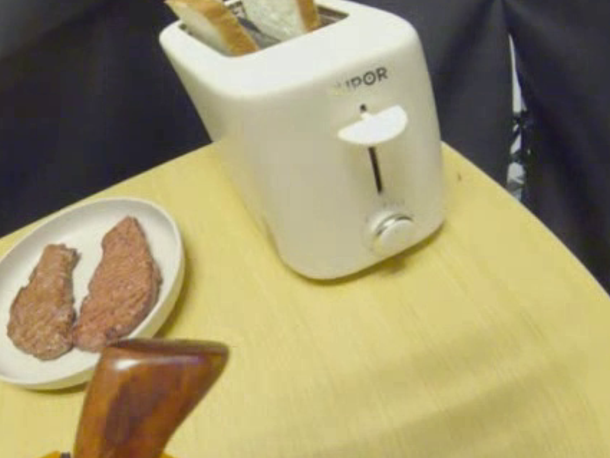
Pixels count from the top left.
- nearer of the wooden table at 455,425 and the spot at 16,185: wooden table at 455,425
- farther from lens, the spot at 316,122 or the spot at 448,105: spot at 448,105
- the white toaster at 327,139 z distance from camera (centimetres): 23
- the wooden spoon at 139,412 distance to camera (centimetres): 9
- the spot at 121,36 camera depth (centimetres): 49
